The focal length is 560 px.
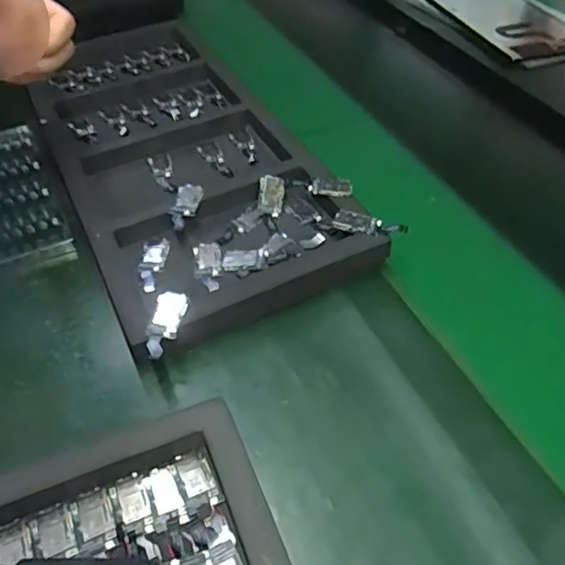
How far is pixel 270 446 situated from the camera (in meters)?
0.35

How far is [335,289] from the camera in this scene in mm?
454

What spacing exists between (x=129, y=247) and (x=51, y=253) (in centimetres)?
7.2

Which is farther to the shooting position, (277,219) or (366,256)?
(277,219)

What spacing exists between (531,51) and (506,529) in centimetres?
75.0

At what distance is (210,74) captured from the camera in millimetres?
661

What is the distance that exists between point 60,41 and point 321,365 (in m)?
0.33

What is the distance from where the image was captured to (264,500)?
332mm

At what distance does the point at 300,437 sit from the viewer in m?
0.36

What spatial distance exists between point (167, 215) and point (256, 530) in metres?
0.27

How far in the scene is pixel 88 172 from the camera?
1.806ft

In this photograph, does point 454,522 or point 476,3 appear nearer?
point 454,522

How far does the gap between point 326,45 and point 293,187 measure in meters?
0.97

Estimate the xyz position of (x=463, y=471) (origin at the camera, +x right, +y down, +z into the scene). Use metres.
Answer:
(0.112, 0.118, 0.346)

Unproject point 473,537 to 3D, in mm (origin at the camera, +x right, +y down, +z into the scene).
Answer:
(109, 146, 318)

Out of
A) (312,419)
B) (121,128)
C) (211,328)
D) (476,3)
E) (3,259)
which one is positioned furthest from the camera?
(476,3)

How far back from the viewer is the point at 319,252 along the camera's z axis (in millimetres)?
454

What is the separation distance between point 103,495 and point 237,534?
3.45 inches

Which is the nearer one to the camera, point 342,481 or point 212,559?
point 212,559

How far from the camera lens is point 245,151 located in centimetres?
57.3

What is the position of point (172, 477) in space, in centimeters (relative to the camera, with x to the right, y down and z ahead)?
(-6.8, 12.0, 34.3)

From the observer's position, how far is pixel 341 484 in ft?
1.13

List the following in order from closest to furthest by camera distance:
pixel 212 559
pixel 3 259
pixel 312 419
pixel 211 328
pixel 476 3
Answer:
pixel 212 559
pixel 312 419
pixel 211 328
pixel 3 259
pixel 476 3
